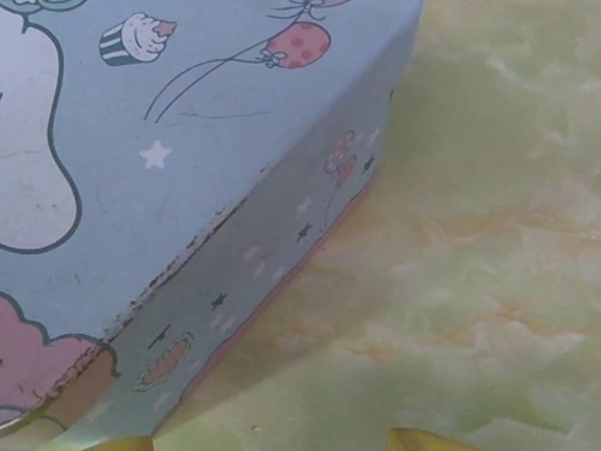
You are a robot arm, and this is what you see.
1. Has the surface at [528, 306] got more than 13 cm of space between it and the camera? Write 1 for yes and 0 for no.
1
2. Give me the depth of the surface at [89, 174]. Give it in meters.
I'd say 0.10 m.
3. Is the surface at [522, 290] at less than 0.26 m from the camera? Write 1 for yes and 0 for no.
1
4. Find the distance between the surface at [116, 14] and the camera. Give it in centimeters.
Close to 12 cm.
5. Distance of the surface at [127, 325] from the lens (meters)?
About 0.09 m from the camera.
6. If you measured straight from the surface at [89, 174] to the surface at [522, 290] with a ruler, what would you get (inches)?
5 in or so.
